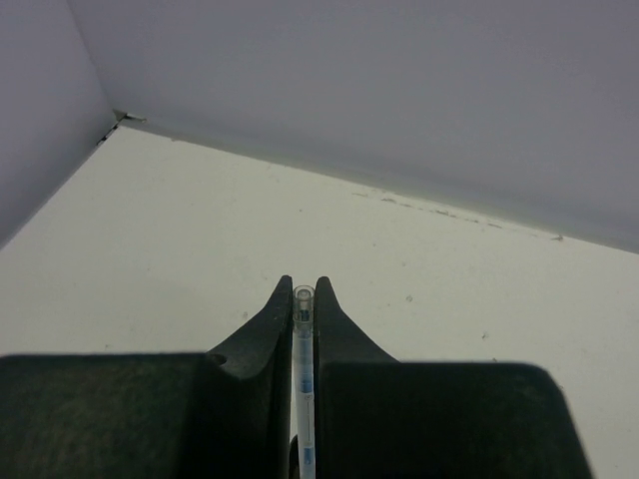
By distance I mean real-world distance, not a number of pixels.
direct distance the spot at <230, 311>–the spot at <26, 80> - 382 mm
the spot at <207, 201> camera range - 512 mm
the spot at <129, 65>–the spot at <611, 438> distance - 727 mm
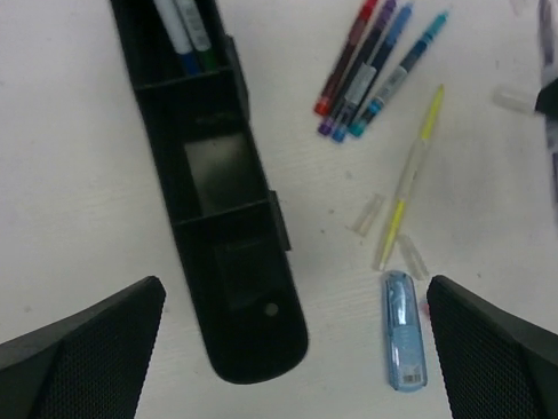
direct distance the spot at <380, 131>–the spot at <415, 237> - 83 mm
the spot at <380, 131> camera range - 328 mm
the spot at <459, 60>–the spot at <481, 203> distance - 110 mm
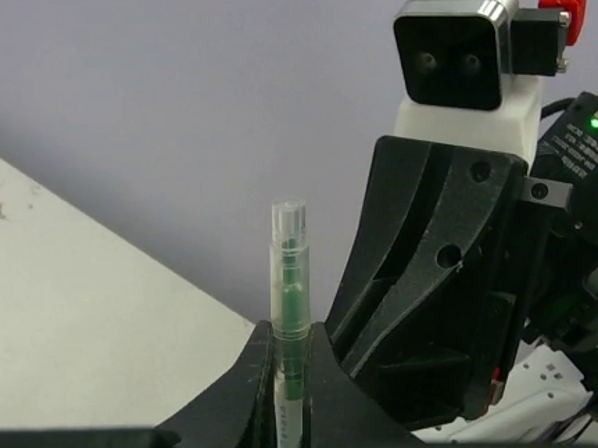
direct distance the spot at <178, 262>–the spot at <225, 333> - 150 mm
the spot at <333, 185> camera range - 697 mm
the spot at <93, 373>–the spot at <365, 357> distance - 449 mm
